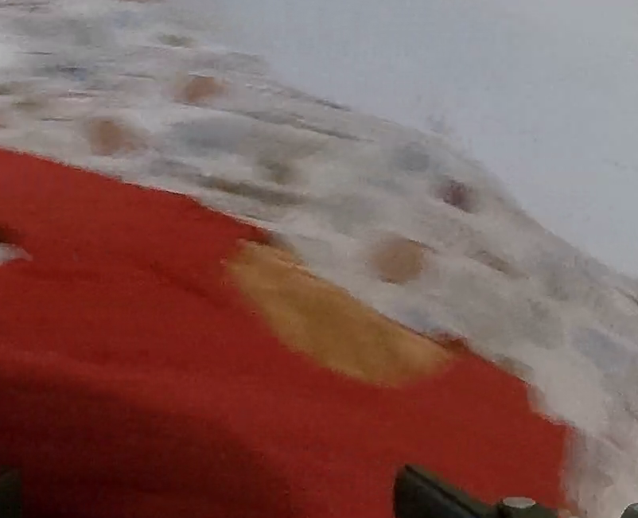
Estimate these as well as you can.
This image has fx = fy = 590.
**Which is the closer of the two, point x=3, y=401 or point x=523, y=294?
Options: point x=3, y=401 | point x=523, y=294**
point x=3, y=401

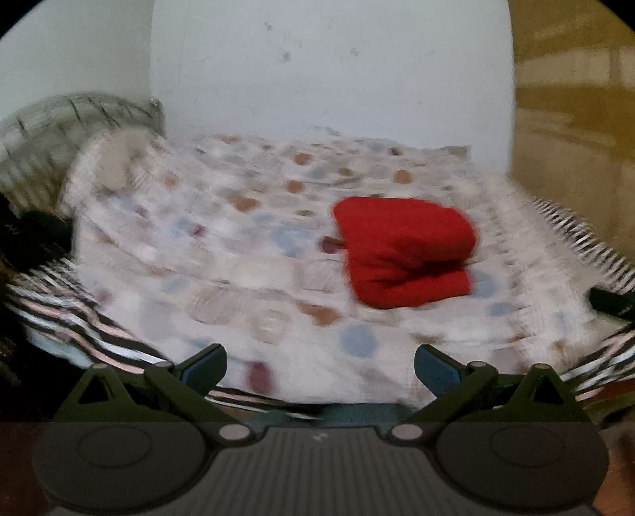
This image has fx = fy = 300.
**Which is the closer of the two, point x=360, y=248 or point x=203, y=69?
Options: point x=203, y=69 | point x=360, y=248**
point x=360, y=248

